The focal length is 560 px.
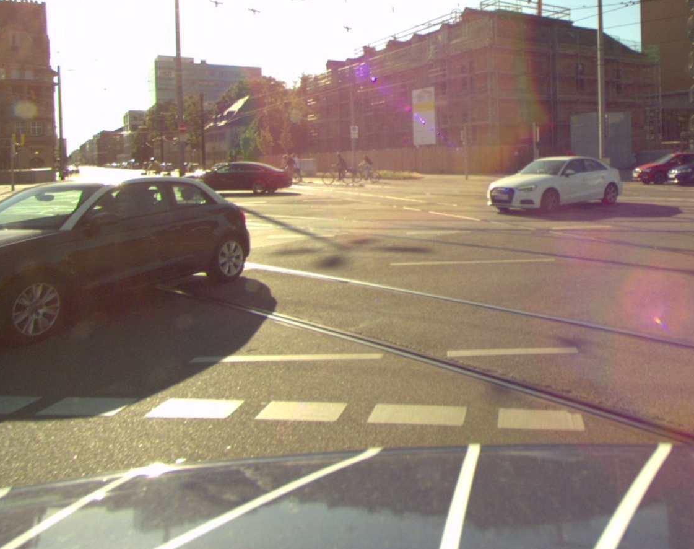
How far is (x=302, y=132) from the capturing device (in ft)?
264

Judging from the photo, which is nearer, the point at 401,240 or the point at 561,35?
the point at 401,240

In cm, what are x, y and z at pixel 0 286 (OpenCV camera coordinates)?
(-273, 3, 551)

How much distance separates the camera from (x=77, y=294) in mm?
6079

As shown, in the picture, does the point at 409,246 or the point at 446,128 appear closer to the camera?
the point at 409,246

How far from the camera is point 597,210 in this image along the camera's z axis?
14.5 meters

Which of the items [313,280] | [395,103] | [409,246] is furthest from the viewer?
[395,103]

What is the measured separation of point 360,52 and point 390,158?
97.8 ft

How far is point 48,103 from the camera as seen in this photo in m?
79.1

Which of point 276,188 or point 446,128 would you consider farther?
point 446,128

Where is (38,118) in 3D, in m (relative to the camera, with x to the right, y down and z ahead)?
(-37.21, -20.07, 78.41)

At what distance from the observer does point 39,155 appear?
80.0 meters

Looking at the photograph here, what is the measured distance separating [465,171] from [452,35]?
15.1 m

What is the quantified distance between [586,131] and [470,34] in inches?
568

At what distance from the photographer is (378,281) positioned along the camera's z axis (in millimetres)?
7899

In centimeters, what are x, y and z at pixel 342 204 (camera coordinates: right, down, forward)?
(-2, -236, 1962)

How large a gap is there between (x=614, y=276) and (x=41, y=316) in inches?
248

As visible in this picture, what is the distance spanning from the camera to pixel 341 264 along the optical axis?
915 centimetres

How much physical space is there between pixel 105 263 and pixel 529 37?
45.0 m

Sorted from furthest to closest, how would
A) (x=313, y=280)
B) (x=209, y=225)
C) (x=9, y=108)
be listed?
1. (x=9, y=108)
2. (x=313, y=280)
3. (x=209, y=225)

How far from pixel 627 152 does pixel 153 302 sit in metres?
37.8

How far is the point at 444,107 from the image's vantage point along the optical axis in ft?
162

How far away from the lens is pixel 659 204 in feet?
49.2
